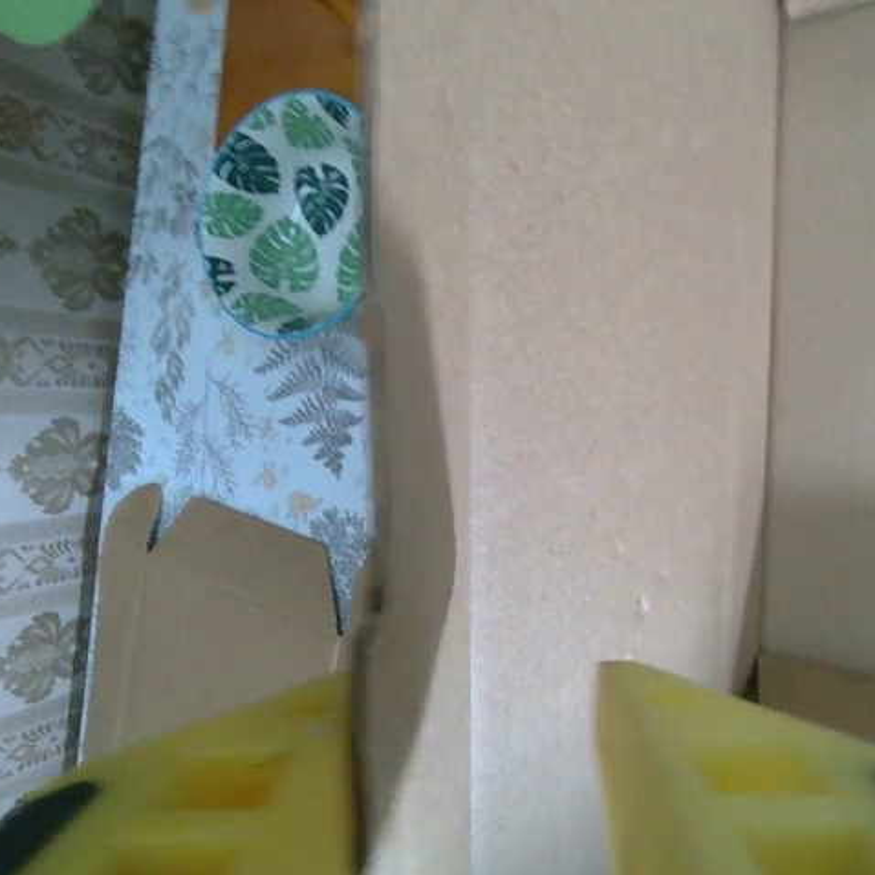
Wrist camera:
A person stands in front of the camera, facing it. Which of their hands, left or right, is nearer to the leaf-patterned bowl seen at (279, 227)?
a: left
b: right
b: right
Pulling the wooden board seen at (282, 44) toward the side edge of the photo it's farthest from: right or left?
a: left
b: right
b: right
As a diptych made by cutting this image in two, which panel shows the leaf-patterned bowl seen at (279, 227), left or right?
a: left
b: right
a: left
